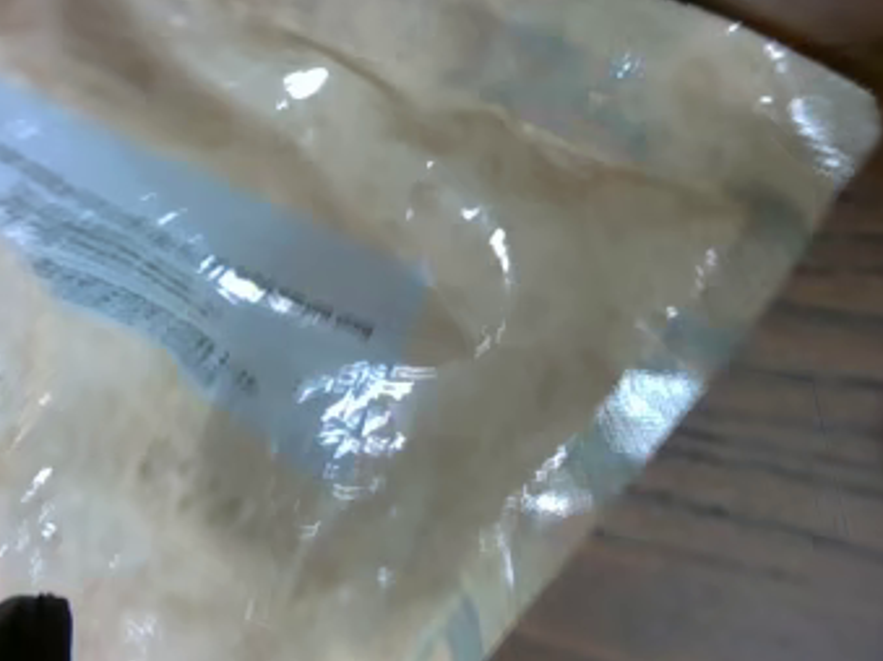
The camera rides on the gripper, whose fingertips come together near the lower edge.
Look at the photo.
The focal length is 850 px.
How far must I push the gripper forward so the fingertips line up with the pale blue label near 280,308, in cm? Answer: Approx. 4.7 cm.
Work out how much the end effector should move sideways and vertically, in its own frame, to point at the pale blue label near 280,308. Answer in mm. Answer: It's 30 mm to the left and 21 mm up in the gripper's frame.
